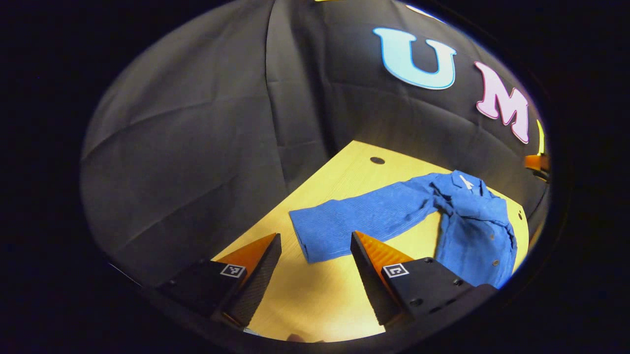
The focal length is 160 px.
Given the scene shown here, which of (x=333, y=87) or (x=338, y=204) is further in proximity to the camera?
(x=333, y=87)

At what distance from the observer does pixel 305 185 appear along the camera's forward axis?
0.386 metres

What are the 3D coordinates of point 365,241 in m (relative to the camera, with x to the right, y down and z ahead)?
(0.045, 0.060, 0.123)

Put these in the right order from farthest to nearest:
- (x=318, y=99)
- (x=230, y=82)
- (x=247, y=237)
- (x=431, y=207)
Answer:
1. (x=318, y=99)
2. (x=230, y=82)
3. (x=431, y=207)
4. (x=247, y=237)

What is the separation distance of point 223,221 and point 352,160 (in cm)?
64.6

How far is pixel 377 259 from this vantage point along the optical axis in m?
0.094

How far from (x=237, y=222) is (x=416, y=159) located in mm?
877

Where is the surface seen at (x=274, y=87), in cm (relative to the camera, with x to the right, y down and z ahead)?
(-16.5, -44.1, 53.1)

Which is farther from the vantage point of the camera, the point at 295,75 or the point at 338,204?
the point at 295,75

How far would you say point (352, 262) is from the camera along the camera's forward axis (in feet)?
0.724

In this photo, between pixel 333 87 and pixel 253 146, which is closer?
pixel 333 87

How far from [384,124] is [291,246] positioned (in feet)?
1.884

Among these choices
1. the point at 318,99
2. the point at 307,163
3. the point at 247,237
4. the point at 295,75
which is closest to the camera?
the point at 247,237

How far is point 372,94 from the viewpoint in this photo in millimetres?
479

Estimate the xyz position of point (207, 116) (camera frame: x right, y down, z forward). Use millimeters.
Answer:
(-396, -271, 440)

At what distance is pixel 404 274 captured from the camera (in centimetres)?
6.4

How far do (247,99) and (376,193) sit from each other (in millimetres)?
603

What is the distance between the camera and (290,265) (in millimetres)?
219

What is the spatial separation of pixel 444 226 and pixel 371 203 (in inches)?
7.48

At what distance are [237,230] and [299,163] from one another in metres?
0.508

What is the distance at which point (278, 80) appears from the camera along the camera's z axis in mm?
514

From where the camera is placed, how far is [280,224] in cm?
28.7

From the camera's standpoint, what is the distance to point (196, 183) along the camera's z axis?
0.496m
